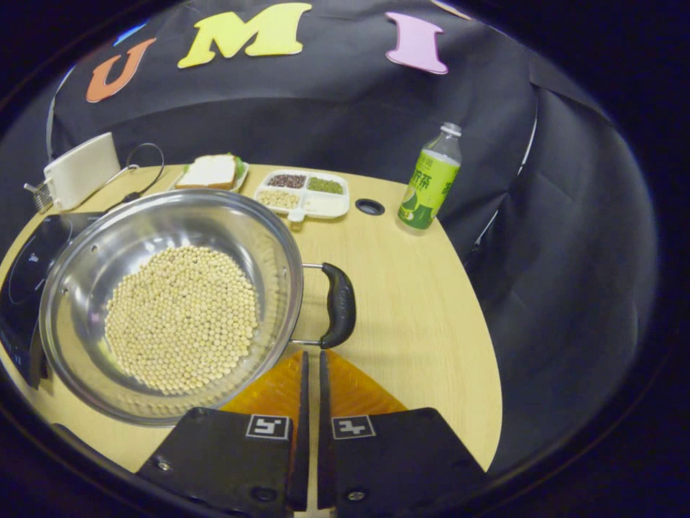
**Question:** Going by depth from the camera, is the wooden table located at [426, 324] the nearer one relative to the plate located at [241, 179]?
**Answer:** Yes.

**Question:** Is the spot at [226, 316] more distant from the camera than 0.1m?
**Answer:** Yes.

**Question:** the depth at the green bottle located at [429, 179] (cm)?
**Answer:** 30cm.

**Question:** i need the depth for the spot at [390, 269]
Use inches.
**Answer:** 12in.

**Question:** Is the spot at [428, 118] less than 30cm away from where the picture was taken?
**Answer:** No.

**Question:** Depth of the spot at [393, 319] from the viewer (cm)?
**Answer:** 24cm.

